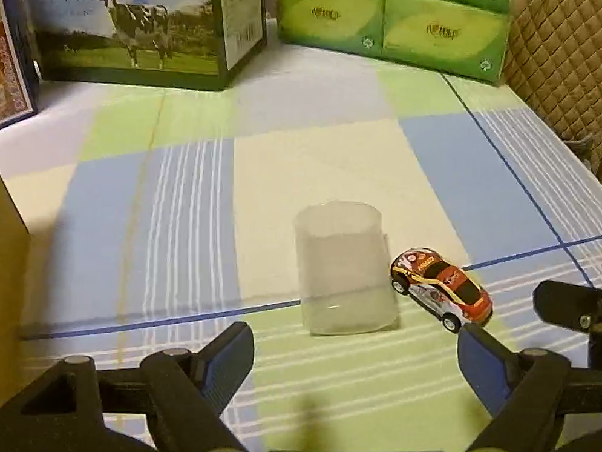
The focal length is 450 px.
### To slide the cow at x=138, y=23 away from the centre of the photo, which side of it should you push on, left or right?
right

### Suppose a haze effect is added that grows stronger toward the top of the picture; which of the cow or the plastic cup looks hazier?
the cow

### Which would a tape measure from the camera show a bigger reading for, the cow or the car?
the cow

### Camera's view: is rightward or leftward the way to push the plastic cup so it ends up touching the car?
rightward

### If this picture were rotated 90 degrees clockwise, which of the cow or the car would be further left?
the car

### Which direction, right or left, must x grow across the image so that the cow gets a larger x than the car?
left

